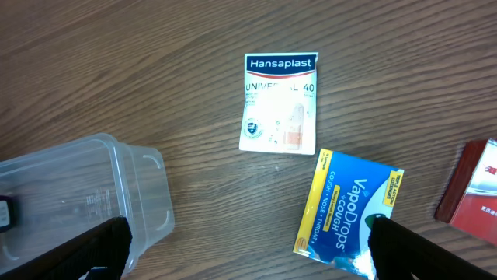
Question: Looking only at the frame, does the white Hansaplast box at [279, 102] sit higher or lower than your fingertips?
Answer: higher

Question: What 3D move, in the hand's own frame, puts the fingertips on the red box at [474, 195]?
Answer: right 0.204 m, then down 0.068 m, then forward 0.113 m

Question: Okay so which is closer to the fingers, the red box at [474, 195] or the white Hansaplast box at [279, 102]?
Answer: white Hansaplast box

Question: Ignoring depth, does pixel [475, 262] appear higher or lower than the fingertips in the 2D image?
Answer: lower

